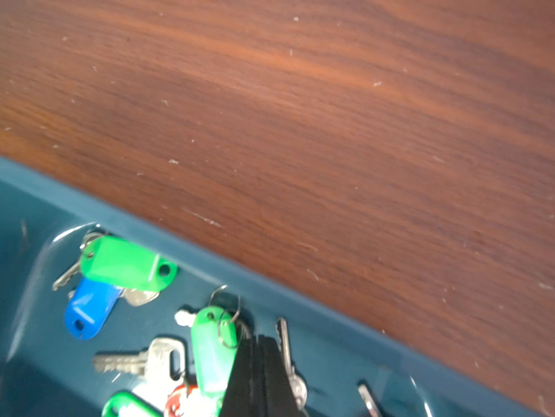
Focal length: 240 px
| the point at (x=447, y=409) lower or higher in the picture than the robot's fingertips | lower |
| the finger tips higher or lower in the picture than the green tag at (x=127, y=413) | higher |
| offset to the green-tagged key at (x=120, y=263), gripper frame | left: 2.6 inches, up: 0.4 inches, forward: 1.5 inches |
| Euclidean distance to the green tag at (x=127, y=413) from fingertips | 3.3 inches |
